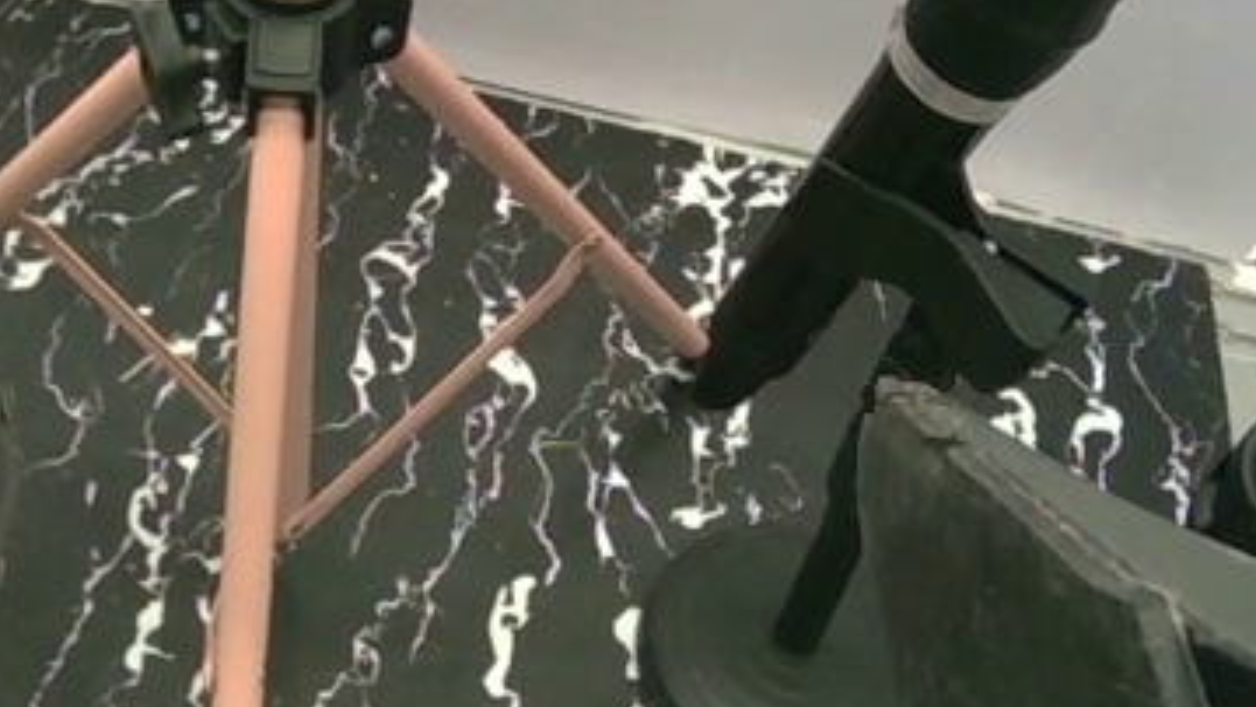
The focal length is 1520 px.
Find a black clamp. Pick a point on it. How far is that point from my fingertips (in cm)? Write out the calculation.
Where the fingertips would meet: pixel (422, 413), depth ≈ 14.9 cm
Black clamp: pixel (246, 43), depth ≈ 36.9 cm
Ahead = object depth - fingertip depth = 36.9 - 14.9 = 22.0 cm
Right of the fingertips ≈ -5.4 cm
Down from the fingertips ≈ -6.4 cm
Straight-line distance = sqrt(ahead^2 + right^2 + down^2) = sqrt(22.0^2 + (-5.4)^2 + (-6.4)^2) = 23.5 cm
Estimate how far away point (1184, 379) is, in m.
0.70
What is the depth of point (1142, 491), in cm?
64.5
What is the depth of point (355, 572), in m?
0.57
